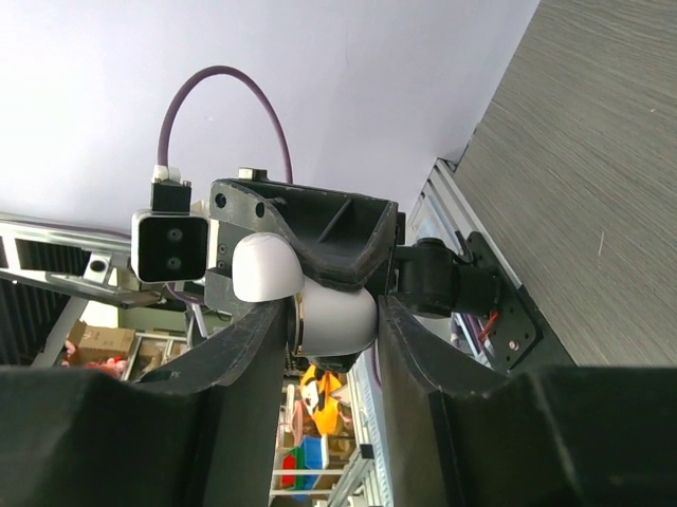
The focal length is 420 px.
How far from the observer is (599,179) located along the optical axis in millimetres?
407

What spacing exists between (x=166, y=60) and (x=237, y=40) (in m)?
0.109

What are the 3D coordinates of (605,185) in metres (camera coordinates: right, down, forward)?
(0.258, -0.066, 0.399)

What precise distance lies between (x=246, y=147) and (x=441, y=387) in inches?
27.23

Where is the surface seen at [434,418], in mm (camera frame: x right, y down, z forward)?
(14, 25, 61)

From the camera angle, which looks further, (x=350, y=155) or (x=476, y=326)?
(x=350, y=155)

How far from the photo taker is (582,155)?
1.418 ft

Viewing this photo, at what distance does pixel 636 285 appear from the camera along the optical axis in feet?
1.154

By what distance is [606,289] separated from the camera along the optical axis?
379 millimetres

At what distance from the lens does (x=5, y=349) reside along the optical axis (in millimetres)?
3579

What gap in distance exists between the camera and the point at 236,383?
72mm

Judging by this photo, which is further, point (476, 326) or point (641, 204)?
point (476, 326)

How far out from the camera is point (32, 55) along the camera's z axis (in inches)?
22.75

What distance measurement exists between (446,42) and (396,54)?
0.080 meters

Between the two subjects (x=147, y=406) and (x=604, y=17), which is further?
(x=604, y=17)

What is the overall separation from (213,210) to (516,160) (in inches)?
17.52

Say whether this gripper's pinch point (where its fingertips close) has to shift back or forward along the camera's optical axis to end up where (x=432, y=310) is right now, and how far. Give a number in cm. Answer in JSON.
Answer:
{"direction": "forward", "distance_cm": 32.4}

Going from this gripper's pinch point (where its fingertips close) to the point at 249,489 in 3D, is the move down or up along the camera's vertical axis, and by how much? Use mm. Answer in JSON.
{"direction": "down", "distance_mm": 32}

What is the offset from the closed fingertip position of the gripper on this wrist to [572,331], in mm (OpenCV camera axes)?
(234, 60, 259)

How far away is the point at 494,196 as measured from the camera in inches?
22.47

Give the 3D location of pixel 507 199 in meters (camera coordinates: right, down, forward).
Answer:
(0.220, -0.071, 0.544)

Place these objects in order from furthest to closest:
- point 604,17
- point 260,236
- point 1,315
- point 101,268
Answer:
point 1,315 > point 101,268 > point 604,17 > point 260,236

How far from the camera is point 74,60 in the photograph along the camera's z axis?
588 mm

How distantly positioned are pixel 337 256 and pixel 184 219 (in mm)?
135

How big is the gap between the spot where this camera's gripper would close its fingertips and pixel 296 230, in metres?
0.045

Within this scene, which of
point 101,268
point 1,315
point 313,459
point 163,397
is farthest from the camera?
point 1,315

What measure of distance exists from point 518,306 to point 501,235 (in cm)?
10.8
